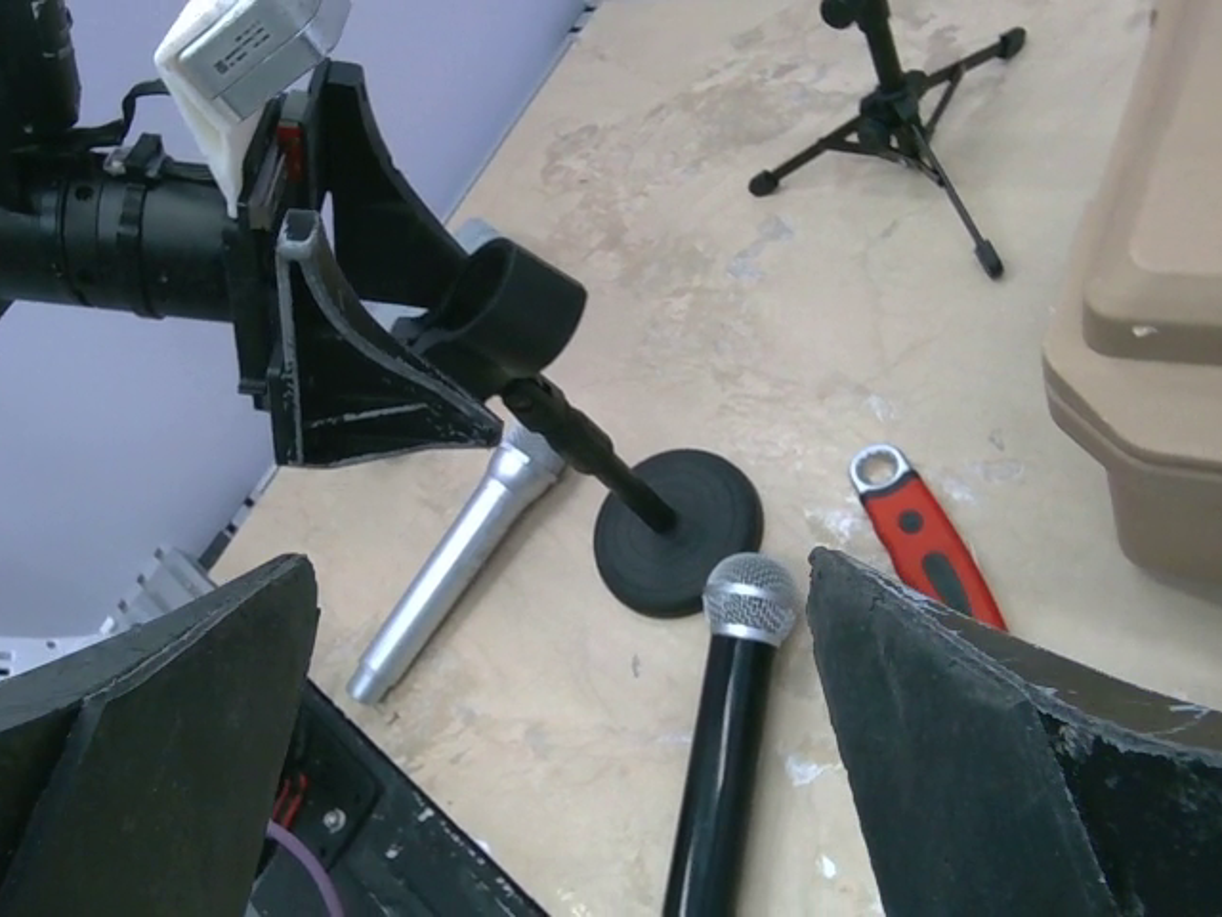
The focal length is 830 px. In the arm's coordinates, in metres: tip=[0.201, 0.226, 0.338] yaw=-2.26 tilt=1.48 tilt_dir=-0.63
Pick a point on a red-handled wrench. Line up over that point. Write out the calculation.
Red-handled wrench: pixel (938, 572)
Where the gripper would land: (923, 902)
Offset right in the image ≈ 0.048 m
Offset up in the image ≈ 0.141 m
Image right, in the arm's axes = (cos(yaw), sin(yaw)) = (cos(-2.26), sin(-2.26)) = (-0.636, -0.772)
Image up, in the arm's axes = (-sin(yaw), cos(yaw)) = (0.772, -0.636)
Move = offset right · image right + offset up · image up = 0.048 · (-0.636, -0.772) + 0.141 · (0.772, -0.636) = (0.078, -0.127) m
Target = tip + move = (0.201, 0.226) + (0.078, -0.127) = (0.279, 0.099) m
Length of the move = √(0.078² + (-0.127)²) = 0.149 m
Lined up before moving (within 0.02 m)? 0.149 ≥ 0.02, so no
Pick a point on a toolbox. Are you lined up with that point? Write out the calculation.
Toolbox: pixel (1198, 362)
Where the gripper would land: (923, 902)
Offset right in the image ≈ 0.140 m
Offset up in the image ≈ 0.094 m
Image right, in the arm's axes = (cos(yaw), sin(yaw)) = (cos(-2.26), sin(-2.26)) = (-0.636, -0.772)
Image up, in the arm's axes = (-sin(yaw), cos(yaw)) = (0.772, -0.636)
Move = offset right · image right + offset up · image up = 0.140 · (-0.636, -0.772) + 0.094 · (0.772, -0.636) = (-0.016, -0.168) m
Target = tip + move = (0.201, 0.226) + (-0.016, -0.168) = (0.185, 0.058) m
Length of the move = √((-0.016)² + (-0.168)²) = 0.169 m
Lined up (within 0.02 m)? 0.169 ≥ 0.02, so no
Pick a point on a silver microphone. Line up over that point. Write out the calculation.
Silver microphone: pixel (527, 467)
Where the gripper would land: (923, 902)
Offset right in the image ≈ -0.179 m
Offset up in the image ≈ 0.276 m
Image right, in the arm's axes = (cos(yaw), sin(yaw)) = (cos(-2.26), sin(-2.26)) = (-0.636, -0.772)
Image up, in the arm's axes = (-sin(yaw), cos(yaw)) = (0.772, -0.636)
Move = offset right · image right + offset up · image up = -0.179 · (-0.636, -0.772) + 0.276 · (0.772, -0.636) = (0.327, -0.037) m
Target = tip + move = (0.201, 0.226) + (0.327, -0.037) = (0.528, 0.189) m
Length of the move = √(0.327² + (-0.037)²) = 0.329 m
Lined up before moving (within 0.02 m)? 0.329 ≥ 0.02, so no
